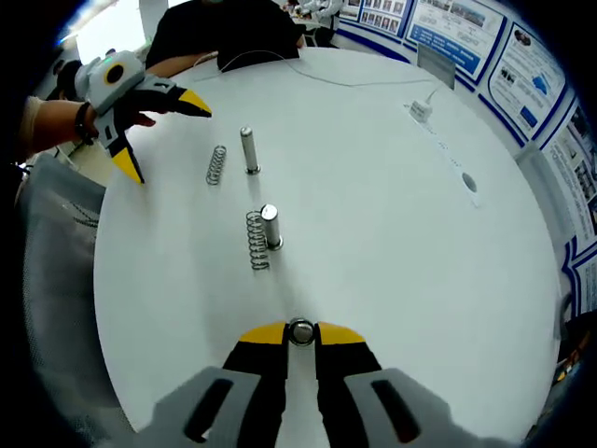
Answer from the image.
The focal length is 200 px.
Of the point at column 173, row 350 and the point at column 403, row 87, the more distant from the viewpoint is the point at column 403, row 87.
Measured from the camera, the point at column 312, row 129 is 0.251 m away.
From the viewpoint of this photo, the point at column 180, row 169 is 0.209 m away.
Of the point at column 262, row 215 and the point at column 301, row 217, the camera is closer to the point at column 262, row 215.
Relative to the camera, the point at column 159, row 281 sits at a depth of 0.153 m.
